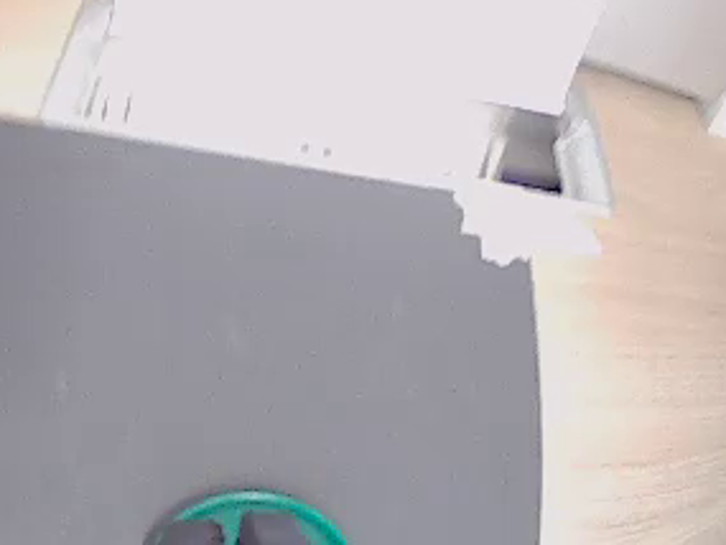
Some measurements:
The photo places the surface at (205,495) at a depth of 28.2 cm.
Weighing the surface at (187,492) against the surface at (70,189) for camera distance, the nearer is the surface at (187,492).
Of the surface at (610,143) and the surface at (388,508), the camera is closer to the surface at (388,508).
The camera depth at the surface at (77,388) is 29.0 cm.
The camera sees the surface at (184,502) at a depth of 27.8 cm.
